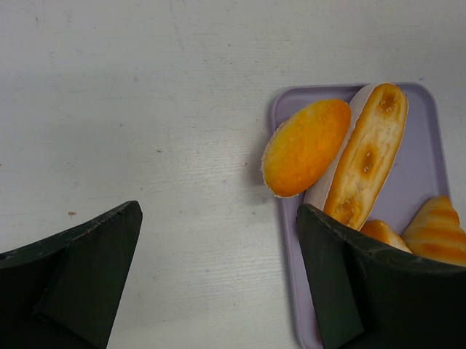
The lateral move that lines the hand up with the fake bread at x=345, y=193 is 125 millimeters to the right.
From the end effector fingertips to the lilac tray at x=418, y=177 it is 323 millimeters.
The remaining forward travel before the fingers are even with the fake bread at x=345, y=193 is 90 millimeters.
